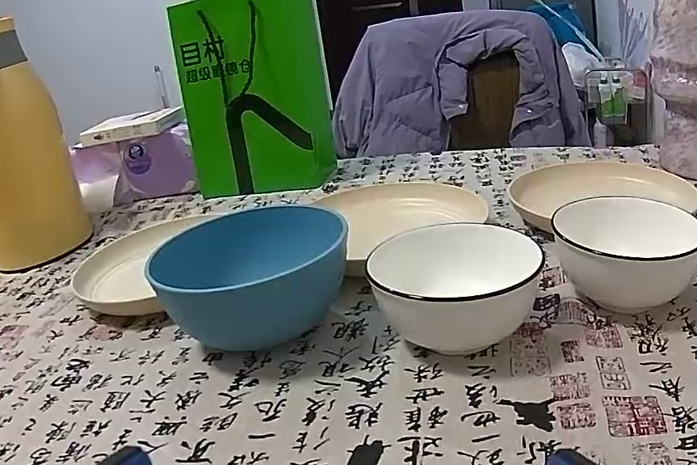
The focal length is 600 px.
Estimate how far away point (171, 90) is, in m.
2.862
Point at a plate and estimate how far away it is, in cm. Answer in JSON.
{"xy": [378, 211], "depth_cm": 62.6}
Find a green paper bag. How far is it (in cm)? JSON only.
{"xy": [257, 105], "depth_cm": 72.5}
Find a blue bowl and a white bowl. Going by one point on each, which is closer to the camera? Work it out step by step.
Blue bowl: at (225, 265), depth ≈ 48.4 cm
White bowl: at (436, 276), depth ≈ 42.4 cm
Comparison: 42.4 < 48.4
Closer to the camera: white bowl
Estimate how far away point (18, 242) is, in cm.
65.6
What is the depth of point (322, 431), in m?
0.343
